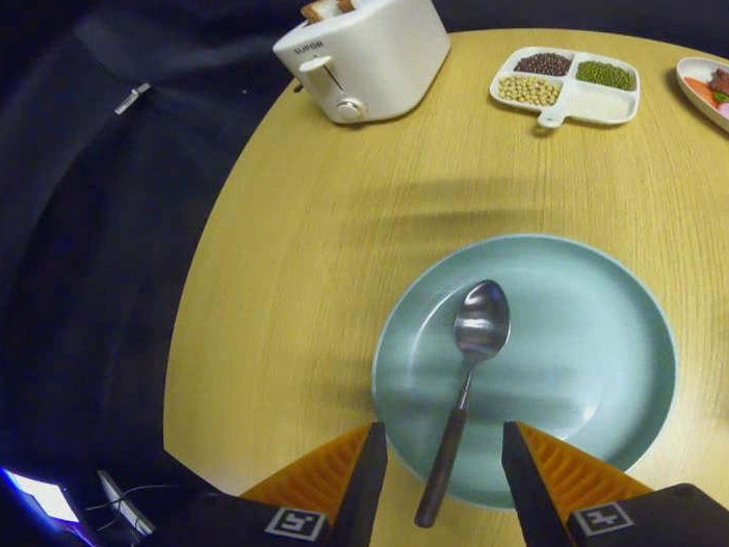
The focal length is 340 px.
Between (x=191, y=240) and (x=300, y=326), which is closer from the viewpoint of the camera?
(x=300, y=326)

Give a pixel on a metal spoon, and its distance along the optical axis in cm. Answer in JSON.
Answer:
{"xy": [466, 368], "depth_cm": 21.1}

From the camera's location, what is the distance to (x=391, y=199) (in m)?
0.311

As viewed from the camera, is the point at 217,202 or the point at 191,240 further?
the point at 191,240

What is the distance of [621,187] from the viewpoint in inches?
8.41

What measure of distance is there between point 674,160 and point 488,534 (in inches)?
15.34

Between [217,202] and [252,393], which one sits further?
[217,202]

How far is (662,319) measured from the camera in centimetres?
14.9

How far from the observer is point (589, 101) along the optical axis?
0.812 ft

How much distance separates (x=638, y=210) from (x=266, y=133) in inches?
20.14

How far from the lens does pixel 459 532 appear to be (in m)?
0.166

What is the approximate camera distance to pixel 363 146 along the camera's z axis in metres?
0.364

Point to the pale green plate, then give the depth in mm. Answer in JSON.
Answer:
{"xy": [593, 347], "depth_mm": 176}

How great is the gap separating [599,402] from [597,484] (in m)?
0.123

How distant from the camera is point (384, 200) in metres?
0.314

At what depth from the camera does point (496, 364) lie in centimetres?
20.4

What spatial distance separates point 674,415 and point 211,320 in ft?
1.464

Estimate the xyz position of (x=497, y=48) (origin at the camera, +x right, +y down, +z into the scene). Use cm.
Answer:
(15.9, -38.0, 36.0)

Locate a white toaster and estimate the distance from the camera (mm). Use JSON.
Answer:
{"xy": [364, 52], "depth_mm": 266}

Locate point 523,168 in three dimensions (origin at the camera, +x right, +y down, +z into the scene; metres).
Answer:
(0.133, -0.108, 0.262)
